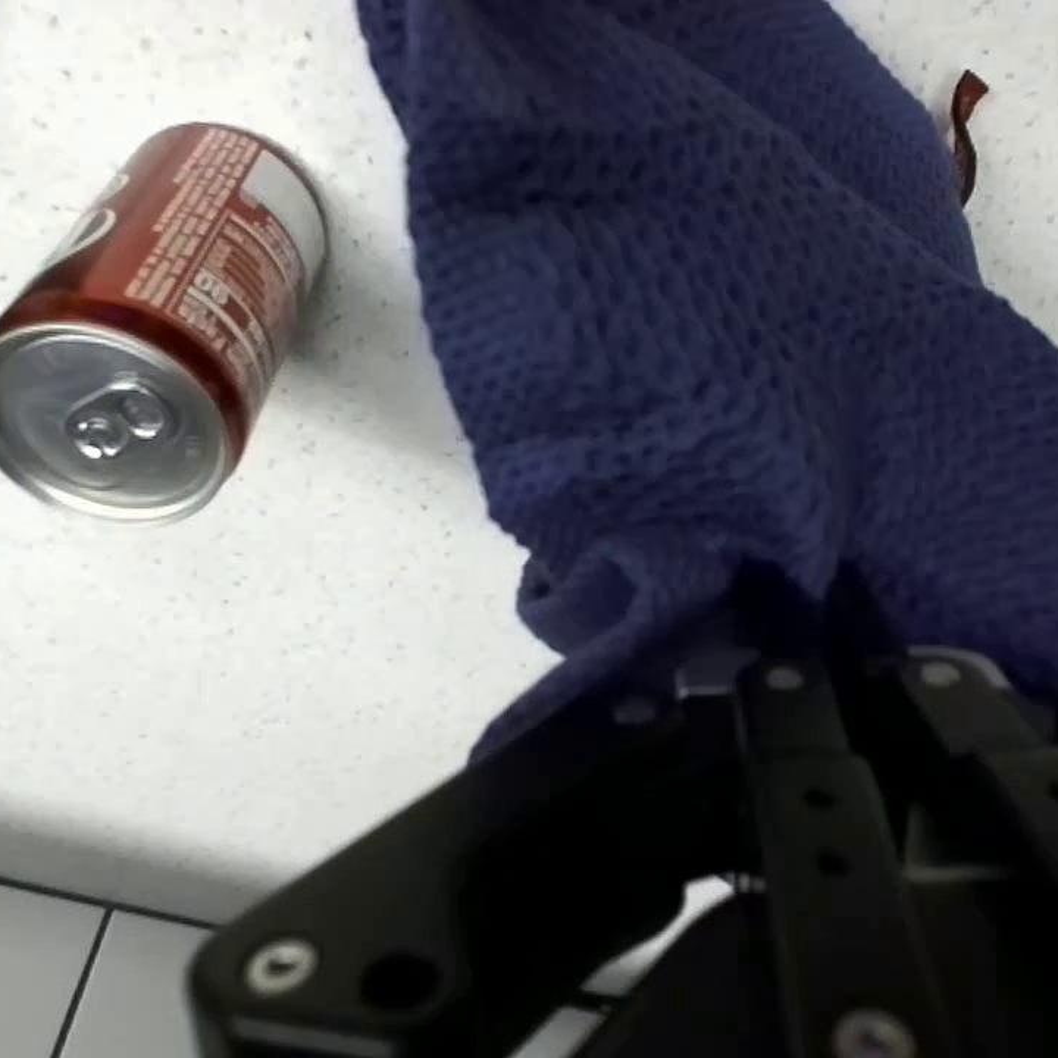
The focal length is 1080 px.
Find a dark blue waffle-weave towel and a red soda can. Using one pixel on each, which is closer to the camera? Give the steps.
Dark blue waffle-weave towel: at (684, 294), depth ≈ 13.9 cm
Red soda can: at (171, 294), depth ≈ 22.6 cm
Comparison: 13.9 < 22.6
Closer to the camera: dark blue waffle-weave towel
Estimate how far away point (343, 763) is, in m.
0.480
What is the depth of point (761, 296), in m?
0.144
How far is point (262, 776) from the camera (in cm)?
48.7
